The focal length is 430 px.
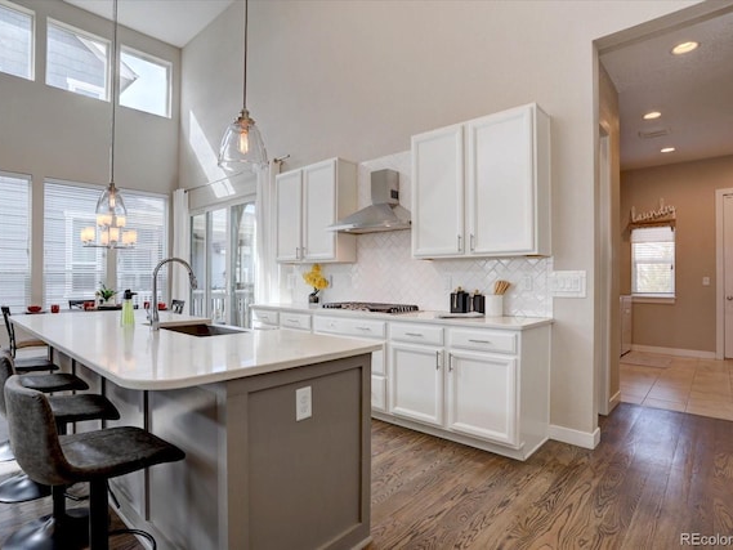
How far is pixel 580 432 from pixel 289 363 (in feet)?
8.12

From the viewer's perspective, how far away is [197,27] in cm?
697

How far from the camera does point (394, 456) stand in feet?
9.47

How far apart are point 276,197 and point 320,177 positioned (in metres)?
0.83

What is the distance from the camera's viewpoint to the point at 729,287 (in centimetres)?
642

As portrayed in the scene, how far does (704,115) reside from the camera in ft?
16.4

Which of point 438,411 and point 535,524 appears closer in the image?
point 535,524

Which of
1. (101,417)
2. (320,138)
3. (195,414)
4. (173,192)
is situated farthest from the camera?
(173,192)

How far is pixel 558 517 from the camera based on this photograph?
2191 mm

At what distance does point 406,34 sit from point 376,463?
375 centimetres

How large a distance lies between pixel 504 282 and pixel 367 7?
3.21 m

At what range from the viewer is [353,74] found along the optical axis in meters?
4.61

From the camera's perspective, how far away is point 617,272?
4.35m

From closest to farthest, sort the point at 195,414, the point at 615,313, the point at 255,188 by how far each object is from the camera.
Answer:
the point at 195,414
the point at 615,313
the point at 255,188

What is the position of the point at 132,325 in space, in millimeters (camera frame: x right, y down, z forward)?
(-1511, 323, 2742)

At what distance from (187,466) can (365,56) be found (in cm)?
421

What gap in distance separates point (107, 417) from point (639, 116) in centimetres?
586

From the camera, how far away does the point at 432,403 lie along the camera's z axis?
3132mm

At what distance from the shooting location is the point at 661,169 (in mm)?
7027

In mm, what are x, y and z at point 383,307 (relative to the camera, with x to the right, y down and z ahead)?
(143, 282, 3808)

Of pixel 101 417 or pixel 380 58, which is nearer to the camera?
pixel 101 417

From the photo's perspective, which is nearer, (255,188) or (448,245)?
(448,245)

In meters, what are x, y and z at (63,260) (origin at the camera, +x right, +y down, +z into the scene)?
(-4.44, -0.21, 6.21)
